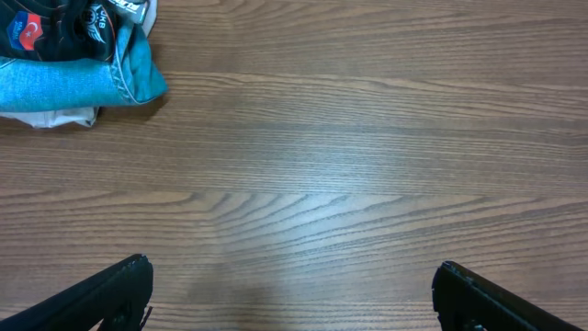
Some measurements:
Lining up the fingers on the light-blue fabric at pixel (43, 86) means moving them 0.251 m left and 0.013 m up.
Looking through the camera, the light-blue fabric is about 0.296 m away.
